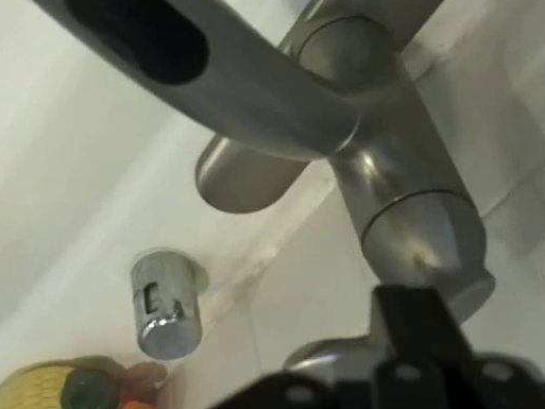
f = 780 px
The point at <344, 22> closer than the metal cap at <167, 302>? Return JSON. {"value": true}
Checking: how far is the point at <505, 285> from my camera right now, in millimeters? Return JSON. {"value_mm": 363}
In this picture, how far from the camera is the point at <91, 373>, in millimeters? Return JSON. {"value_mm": 588}
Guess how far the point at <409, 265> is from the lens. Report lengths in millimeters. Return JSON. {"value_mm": 308}
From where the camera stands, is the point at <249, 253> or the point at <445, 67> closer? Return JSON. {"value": "point at <445, 67>"}
